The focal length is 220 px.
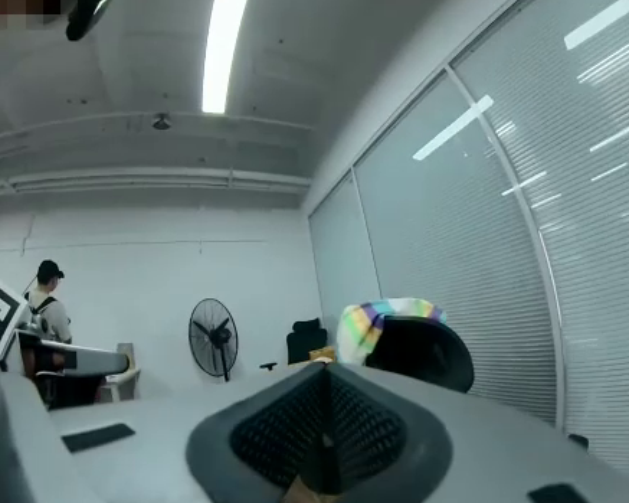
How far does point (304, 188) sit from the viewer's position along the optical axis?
275.4 cm

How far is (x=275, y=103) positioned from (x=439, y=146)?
222.3 cm

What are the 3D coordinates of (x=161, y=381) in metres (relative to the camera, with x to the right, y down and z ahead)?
(-1.617, 1.342, 1.839)

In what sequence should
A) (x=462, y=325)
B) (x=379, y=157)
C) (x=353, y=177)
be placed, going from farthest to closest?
1. (x=353, y=177)
2. (x=379, y=157)
3. (x=462, y=325)

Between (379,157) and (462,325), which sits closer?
(462,325)

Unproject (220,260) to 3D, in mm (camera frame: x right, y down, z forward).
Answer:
(-1099, 100, 2466)

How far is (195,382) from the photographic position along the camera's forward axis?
197.2 cm

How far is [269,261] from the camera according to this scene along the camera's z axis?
8.759 ft

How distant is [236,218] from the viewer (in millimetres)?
2690

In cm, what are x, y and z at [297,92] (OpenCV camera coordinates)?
(-23.5, -193.0, 231.8)

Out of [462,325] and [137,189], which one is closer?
[462,325]

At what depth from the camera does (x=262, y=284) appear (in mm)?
2559

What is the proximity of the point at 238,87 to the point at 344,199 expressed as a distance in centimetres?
184.5

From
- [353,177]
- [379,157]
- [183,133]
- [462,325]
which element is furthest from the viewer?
[183,133]

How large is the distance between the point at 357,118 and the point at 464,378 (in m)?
2.009

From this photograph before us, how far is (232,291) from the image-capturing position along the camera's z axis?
2.413 meters

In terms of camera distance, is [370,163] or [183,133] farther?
[183,133]

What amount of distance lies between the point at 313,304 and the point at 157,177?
230.2 centimetres

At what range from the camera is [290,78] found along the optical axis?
1.775 metres

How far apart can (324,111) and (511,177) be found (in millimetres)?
2226

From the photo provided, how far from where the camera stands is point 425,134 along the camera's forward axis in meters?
1.129

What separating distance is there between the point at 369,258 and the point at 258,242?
5.015 ft

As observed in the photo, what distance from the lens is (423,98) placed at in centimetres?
110.0
